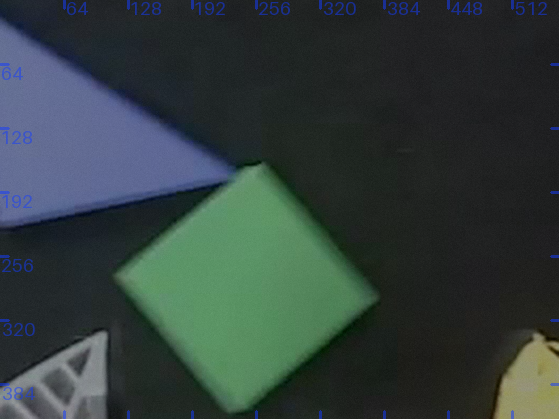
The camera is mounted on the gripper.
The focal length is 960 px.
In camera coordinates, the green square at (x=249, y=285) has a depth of 191 mm.
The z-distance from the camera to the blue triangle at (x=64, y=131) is 189 mm.
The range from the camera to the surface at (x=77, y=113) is 189 mm.
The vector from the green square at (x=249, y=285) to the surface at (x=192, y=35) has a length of 51 mm.
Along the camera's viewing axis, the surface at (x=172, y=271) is 189 mm out.
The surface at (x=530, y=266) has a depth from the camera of 199 mm.
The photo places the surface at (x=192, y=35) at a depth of 193 mm.
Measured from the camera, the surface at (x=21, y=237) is 187 mm away.
